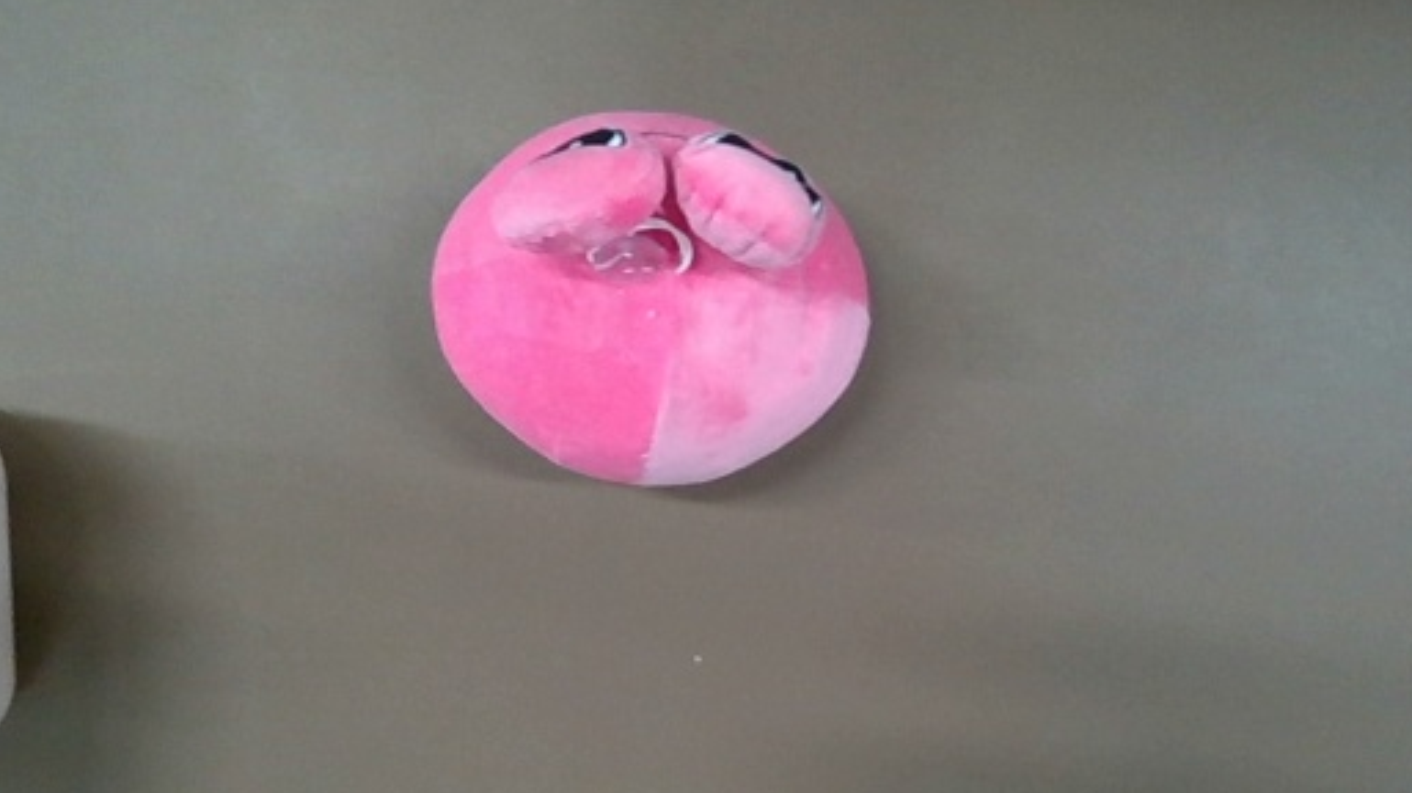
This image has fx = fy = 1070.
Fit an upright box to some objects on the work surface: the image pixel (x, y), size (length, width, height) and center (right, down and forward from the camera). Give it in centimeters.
pink plush toy: [637, 298]; [17.2, 14.0, 17.4]; [-2.6, -3.4, 45.2] cm

